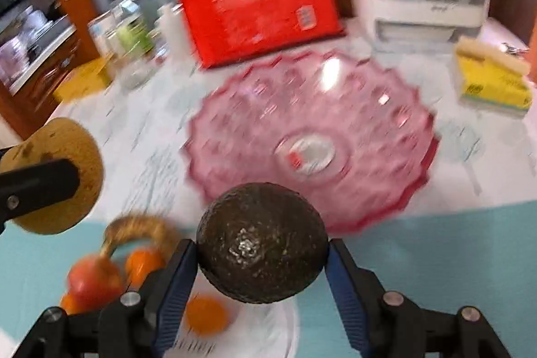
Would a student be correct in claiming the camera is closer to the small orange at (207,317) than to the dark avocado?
no
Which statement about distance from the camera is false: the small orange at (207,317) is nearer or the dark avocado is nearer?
the small orange is nearer
